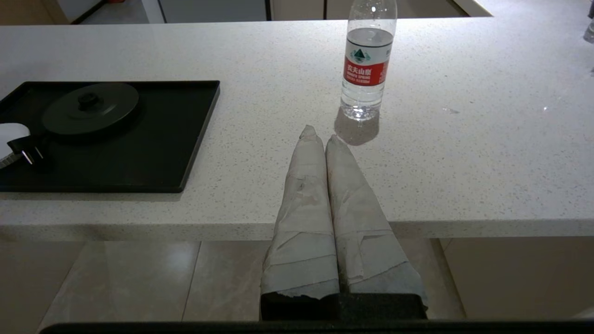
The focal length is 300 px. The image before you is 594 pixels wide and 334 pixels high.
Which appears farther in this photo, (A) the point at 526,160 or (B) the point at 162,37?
(B) the point at 162,37

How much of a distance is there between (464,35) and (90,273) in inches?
57.77

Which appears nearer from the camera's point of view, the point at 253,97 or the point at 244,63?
the point at 253,97

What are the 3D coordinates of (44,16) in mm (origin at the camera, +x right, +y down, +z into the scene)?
(-2013, -1224, 2324)

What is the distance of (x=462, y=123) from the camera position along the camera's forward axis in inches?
17.57

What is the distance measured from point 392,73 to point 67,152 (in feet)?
1.789

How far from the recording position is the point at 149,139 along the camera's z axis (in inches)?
17.14

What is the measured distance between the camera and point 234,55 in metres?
0.615

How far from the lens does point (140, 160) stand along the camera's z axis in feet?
1.337

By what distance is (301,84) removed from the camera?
53.3cm

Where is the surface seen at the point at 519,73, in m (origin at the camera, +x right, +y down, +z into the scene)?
(0.409, -0.178, 0.538)

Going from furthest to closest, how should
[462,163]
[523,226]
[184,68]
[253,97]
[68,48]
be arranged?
[68,48] → [184,68] → [253,97] → [462,163] → [523,226]

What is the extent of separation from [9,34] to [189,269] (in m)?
0.888

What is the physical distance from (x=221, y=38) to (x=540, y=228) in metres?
0.680

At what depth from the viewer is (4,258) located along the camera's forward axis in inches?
36.53

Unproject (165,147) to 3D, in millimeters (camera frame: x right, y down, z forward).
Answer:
(-190, -33, 424)

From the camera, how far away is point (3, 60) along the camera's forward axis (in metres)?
0.624

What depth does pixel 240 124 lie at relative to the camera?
0.459m

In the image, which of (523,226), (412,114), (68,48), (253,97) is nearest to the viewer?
(523,226)

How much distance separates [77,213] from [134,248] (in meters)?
0.992

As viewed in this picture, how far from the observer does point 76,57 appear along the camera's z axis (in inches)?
24.78

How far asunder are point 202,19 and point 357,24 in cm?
166.1

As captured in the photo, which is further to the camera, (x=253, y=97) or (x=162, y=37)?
(x=162, y=37)
